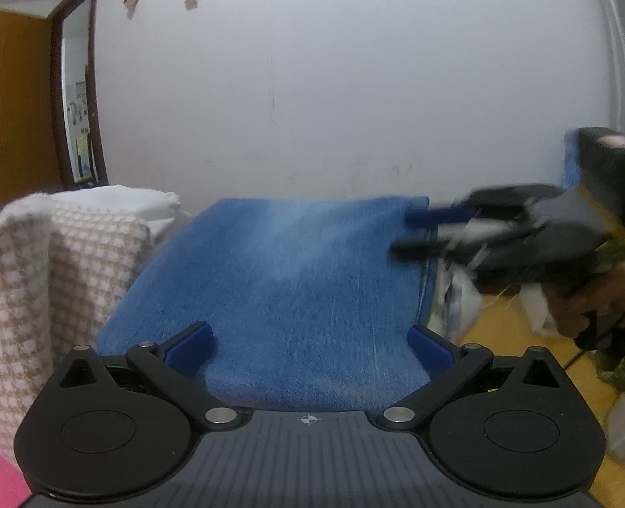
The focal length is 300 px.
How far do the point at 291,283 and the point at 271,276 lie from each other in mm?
16

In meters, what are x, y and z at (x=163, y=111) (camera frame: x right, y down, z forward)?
(-0.734, -0.706, 1.238)

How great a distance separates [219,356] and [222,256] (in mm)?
97

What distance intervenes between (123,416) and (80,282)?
191mm

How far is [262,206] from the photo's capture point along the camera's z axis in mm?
283

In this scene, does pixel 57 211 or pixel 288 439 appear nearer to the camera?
pixel 288 439

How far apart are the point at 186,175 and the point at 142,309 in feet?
4.54

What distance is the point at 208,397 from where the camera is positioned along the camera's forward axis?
0.07 metres

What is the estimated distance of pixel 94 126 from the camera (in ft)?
4.61

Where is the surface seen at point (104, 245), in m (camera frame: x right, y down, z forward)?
(-0.165, -0.007, 0.197)

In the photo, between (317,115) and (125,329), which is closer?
(125,329)

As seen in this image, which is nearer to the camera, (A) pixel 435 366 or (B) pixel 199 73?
(A) pixel 435 366

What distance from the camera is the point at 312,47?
95.3cm

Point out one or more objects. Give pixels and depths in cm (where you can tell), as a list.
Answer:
- blue towel (277, 282): 18.0 cm
- plain white wall (329, 105): 104.5 cm
- beige-and-white checked cloth (48, 282)

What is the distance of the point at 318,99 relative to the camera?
3.429 ft

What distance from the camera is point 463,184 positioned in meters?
1.03

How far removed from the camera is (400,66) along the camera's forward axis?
2.983 feet

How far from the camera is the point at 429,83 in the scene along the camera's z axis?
90.9 centimetres
